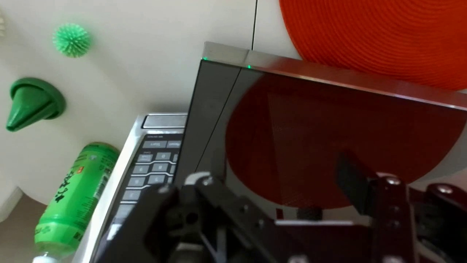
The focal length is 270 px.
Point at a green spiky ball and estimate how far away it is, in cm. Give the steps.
Location: (72, 37)
Endpoints: (60, 52), (83, 29)
Size in pixels = √((83 - 60)² + (52 - 29)²) = 33 px
Actual size ≈ 3.8 cm
Depth = focal length × actual size / size in pixels = 270 × 3.8 / 33 = 31.1 cm
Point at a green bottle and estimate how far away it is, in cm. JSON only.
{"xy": [64, 221], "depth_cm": 34.8}
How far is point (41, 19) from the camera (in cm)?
32.1
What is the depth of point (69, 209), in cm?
36.1
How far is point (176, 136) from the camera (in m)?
0.338
